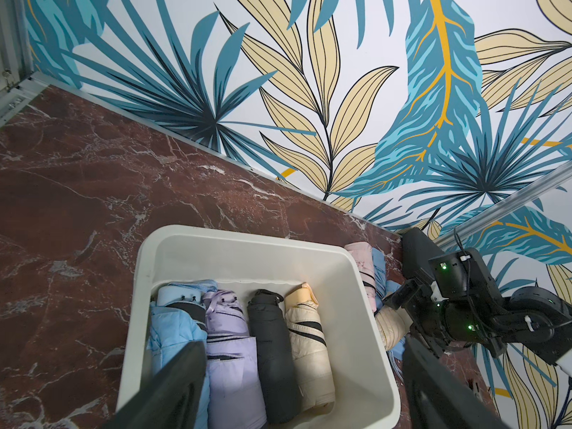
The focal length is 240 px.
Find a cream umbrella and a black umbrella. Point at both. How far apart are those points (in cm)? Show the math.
Cream umbrella: pixel (307, 342), depth: about 36.8 cm
Black umbrella: pixel (275, 353), depth: about 34.0 cm
Difference across the image: about 4.7 cm
Depth difference = 36.8 - 34.0 = 2.8 cm
Total distance = sqrt(difference across the image^2 + depth difference^2) = sqrt(4.7^2 + 2.8^2) = 5.5 cm
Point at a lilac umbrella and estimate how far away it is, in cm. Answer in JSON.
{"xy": [230, 356], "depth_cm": 30.0}
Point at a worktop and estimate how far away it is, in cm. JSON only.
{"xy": [52, 193], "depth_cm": 32.8}
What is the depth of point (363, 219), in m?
0.811
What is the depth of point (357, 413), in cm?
30.3
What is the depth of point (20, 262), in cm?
27.5
